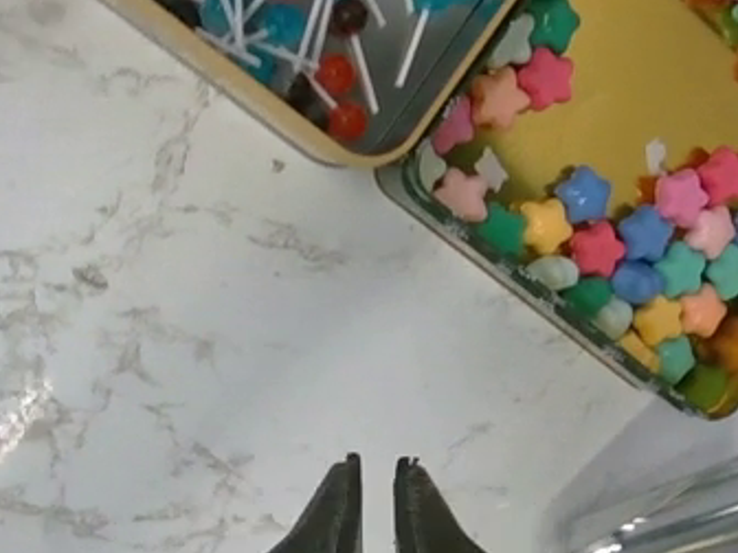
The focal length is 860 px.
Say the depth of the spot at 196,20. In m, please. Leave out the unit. 0.314
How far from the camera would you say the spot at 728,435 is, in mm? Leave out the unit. 401
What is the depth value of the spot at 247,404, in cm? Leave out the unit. 34.5
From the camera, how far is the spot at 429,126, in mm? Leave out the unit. 292
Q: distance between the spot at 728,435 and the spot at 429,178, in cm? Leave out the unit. 19.9
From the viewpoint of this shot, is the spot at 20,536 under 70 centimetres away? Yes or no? yes
